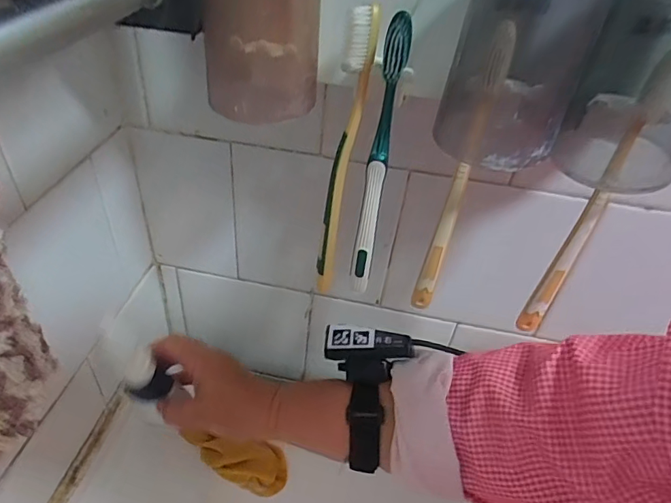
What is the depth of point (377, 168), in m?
0.286
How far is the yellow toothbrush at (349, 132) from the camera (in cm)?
29.8
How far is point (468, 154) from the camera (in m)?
0.284
